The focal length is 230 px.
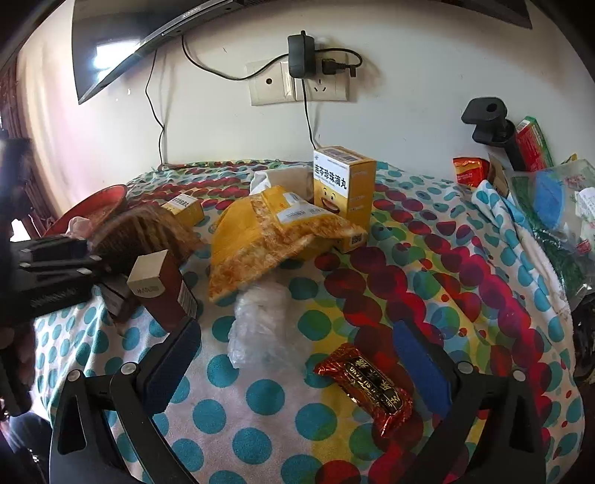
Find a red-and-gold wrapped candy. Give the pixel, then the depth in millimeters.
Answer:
[366,389], 104 millimeters

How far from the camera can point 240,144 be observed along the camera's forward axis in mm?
415

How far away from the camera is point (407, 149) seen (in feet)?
1.068

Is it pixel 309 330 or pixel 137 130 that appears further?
pixel 137 130

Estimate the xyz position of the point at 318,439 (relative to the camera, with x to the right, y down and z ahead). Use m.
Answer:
(0.012, 0.107, 0.099)

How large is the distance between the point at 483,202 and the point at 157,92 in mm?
676

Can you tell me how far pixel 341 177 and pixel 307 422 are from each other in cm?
17.3

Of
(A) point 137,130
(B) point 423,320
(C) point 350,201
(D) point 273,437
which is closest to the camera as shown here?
(D) point 273,437

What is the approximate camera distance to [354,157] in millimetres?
169

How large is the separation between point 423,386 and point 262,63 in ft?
1.453

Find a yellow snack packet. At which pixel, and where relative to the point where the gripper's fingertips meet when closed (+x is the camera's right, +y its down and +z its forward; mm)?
(268,238), offset (-21, -46, 26)

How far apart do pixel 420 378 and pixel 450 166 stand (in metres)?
0.380

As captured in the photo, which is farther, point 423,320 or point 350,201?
point 350,201

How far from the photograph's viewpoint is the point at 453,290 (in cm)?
16.3

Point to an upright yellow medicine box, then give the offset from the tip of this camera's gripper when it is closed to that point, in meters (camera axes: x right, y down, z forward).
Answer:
(343, 185), offset (0.036, -0.089, 0.044)

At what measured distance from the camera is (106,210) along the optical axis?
14.93 inches

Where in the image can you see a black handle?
(494, 123)

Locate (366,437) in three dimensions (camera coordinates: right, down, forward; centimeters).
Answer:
(4.0, 10.7, 9.6)

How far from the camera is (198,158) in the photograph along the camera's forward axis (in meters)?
0.464

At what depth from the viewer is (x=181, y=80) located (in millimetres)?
333

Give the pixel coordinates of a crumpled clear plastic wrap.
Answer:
[260,324]

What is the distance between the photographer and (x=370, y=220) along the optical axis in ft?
0.725
